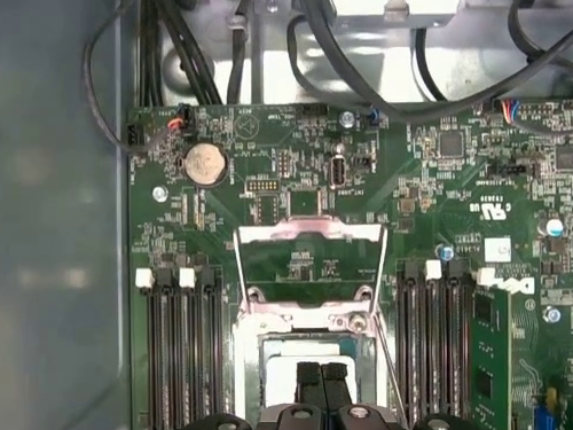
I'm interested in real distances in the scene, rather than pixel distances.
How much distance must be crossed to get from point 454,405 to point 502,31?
7.64 inches

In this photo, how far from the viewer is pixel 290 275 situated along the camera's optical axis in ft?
0.75

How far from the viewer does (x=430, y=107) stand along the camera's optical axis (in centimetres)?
22.4

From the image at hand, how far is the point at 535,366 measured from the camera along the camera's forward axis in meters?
0.22

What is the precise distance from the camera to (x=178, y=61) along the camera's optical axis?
242 millimetres

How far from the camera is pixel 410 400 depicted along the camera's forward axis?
0.736ft

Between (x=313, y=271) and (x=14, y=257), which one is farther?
(x=313, y=271)

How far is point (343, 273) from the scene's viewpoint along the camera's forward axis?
0.23m

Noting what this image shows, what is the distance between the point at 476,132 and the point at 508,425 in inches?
5.30

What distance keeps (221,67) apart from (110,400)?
0.574 ft

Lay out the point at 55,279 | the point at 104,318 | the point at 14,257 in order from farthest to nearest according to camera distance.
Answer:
1. the point at 104,318
2. the point at 55,279
3. the point at 14,257

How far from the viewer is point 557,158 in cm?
22.3

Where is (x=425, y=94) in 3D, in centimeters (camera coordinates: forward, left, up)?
(23.7, -7.4, 6.4)

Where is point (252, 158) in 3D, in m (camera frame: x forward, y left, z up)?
(0.228, 0.017, 0.028)

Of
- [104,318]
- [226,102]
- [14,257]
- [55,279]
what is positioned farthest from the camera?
[226,102]

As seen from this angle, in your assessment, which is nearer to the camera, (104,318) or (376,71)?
(104,318)

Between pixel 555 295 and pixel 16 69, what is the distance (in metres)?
0.25

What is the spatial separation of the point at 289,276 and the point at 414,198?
0.240 feet

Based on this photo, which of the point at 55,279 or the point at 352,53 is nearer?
the point at 55,279

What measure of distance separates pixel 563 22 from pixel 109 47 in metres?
0.23

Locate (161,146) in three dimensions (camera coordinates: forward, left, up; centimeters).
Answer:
(22.9, 6.3, 3.5)

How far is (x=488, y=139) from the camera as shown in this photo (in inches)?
8.82

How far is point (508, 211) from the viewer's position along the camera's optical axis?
22.4cm
